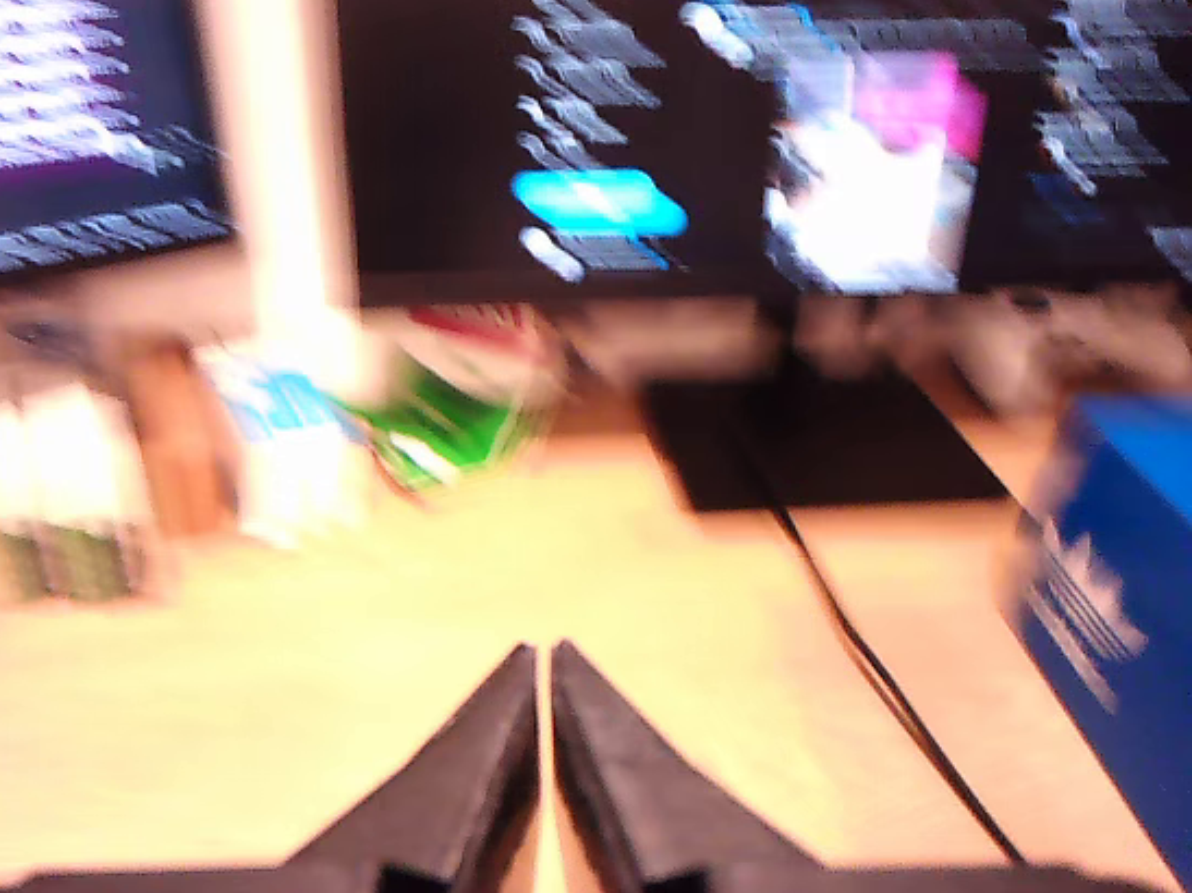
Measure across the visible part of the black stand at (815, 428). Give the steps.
Real size ≈ 19.0 cm
Endpoints: (653, 435), (949, 423)
Apparent size = sqrt((949 - 653)^2 + (435 - 423)^2) = 296 px
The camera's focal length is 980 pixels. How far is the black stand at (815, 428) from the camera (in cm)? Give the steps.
Distance = focal length * real size / apparent size = 980 * 19.0 / 296 = 62.9 cm
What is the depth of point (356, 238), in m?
0.483
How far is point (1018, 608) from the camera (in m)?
0.474
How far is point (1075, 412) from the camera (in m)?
0.659
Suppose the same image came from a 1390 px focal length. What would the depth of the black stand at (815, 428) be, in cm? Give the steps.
Distance = focal length * real size / apparent size = 1390 * 19.0 / 296 = 89.2 cm
